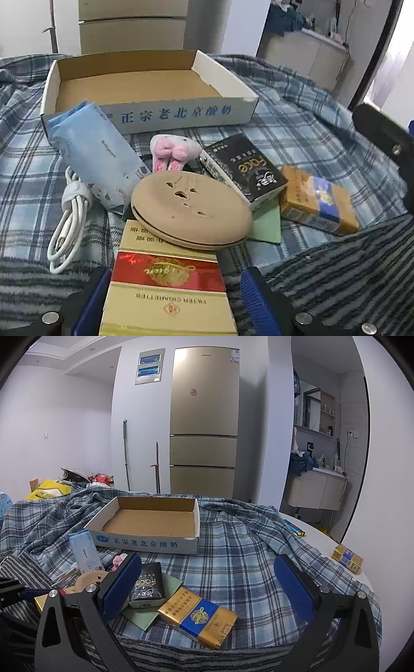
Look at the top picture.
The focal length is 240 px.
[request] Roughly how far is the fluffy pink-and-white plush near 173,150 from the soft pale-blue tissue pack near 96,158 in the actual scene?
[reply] 0.069 metres
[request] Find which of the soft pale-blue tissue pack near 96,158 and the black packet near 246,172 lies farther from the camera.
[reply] the black packet
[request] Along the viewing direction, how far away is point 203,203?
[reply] 0.137 metres
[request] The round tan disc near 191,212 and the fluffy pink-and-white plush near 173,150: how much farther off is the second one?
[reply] 0.070 metres
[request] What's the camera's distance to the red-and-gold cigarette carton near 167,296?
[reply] 0.084 metres
